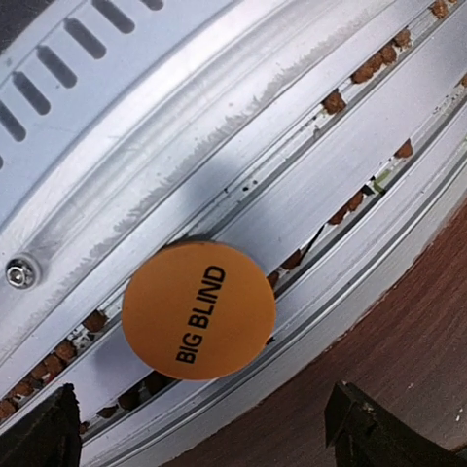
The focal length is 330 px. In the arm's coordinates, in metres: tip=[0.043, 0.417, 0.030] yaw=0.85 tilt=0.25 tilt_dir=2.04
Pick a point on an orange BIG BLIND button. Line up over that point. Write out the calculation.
Orange BIG BLIND button: at (199, 305)
Going straight down, the gripper lands at: (203, 383)
Error right in the image: about 0.000 m
Error up in the image: about 0.030 m
Image right, in the arm's axes = (cos(yaw), sin(yaw)) = (cos(0.85), sin(0.85)) = (0.660, 0.751)
Image up, in the arm's axes = (-sin(yaw), cos(yaw)) = (-0.751, 0.660)
Move = error right * image right + error up * image up = 0.000 * (0.660, 0.751) + 0.030 * (-0.751, 0.660) = (-0.023, 0.020) m
Target = tip + move = (0.043, 0.417) + (-0.023, 0.020) = (0.020, 0.437) m
Length of the move = sqrt((-0.023)^2 + 0.020^2) = 0.030 m
Lined up already (within 0.02 m)? 0.030 >= 0.02, so no
